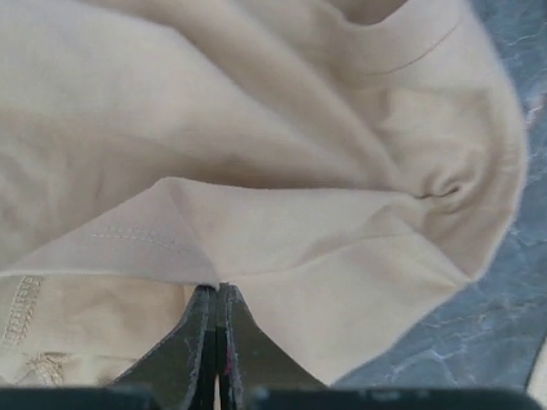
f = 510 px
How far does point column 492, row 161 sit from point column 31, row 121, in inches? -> 8.3 inches
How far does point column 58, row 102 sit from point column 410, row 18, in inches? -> 5.8 inches
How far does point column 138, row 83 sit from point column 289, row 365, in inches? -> 6.1 inches
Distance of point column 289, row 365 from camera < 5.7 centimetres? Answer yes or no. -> No
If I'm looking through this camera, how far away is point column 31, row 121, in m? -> 0.206 metres
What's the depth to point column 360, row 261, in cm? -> 23.9 centimetres
